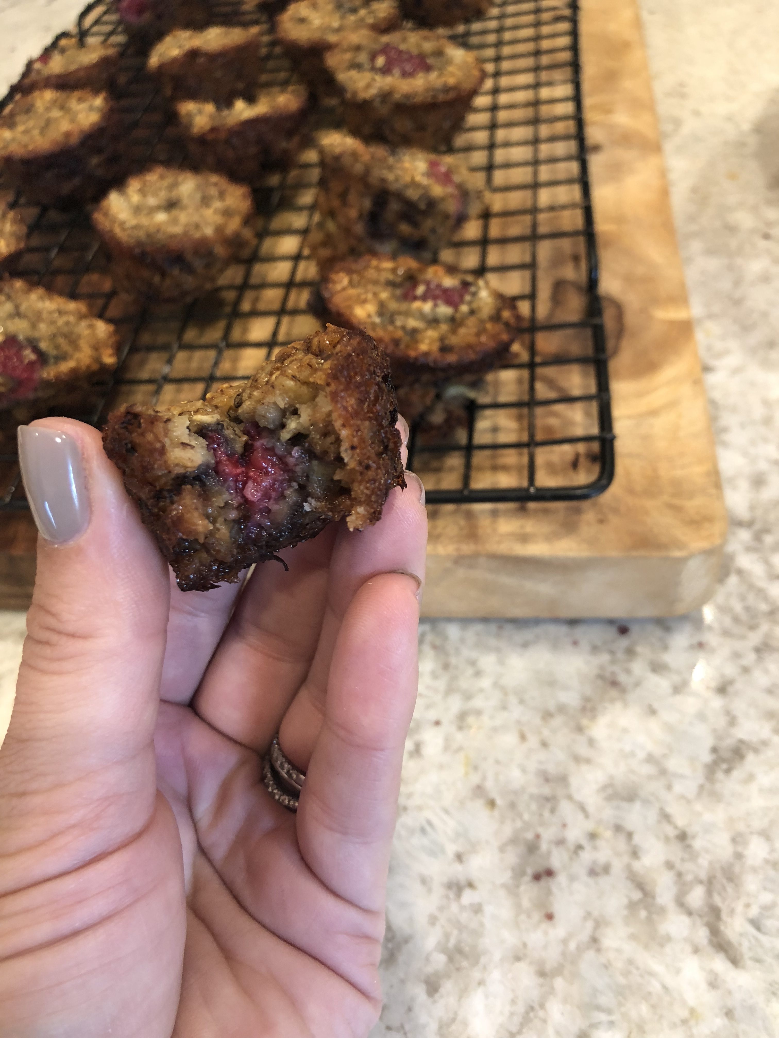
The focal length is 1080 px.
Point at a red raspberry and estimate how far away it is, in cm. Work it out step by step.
Position in the image: (436, 293)
Edge pixels: (404, 292), (466, 295)
Apparent size = √((466 - 404)² + (295 - 292)²) = 62 px
Actual size ≈ 1.5 cm
Distance = focal length × actual size / apparent size = 1080 × 1.5 / 62 = 26.1 cm
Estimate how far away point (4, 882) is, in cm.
15.7
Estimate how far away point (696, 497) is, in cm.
23.7
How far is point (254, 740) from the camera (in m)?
0.219
